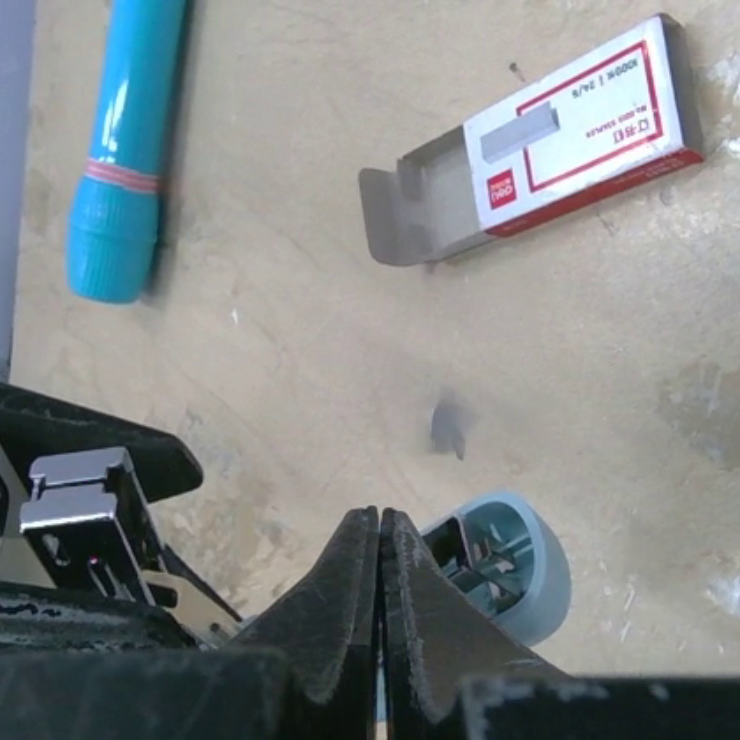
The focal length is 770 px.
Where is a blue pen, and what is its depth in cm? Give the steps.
Position in the image: (117, 207)
Endpoints: (92, 144), (163, 153)
Span in the image = √((163 - 92)² + (153 - 144)²) = 72 px
Actual span ≈ 3.4 cm
Distance from the camera = focal length · actual span / span in the image = 770 · 3.4 / 72 = 36.4 cm
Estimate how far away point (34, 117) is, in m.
0.53
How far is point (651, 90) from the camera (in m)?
0.20
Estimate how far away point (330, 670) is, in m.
0.07
